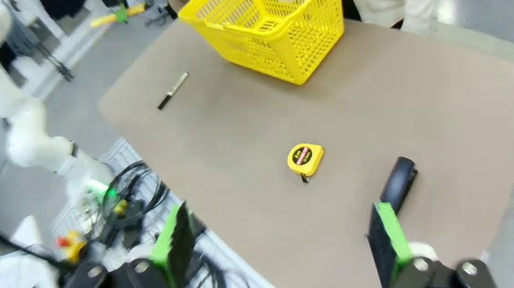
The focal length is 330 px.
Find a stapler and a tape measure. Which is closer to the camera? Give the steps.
Stapler: at (399, 182), depth ≈ 45.3 cm
Tape measure: at (304, 157), depth ≈ 58.5 cm
Depths: 45.3 < 58.5
Closer: stapler
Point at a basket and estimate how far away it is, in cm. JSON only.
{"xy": [268, 11], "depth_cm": 89.2}
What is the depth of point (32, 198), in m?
2.390
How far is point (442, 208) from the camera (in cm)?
45.0
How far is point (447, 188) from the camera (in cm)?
46.3
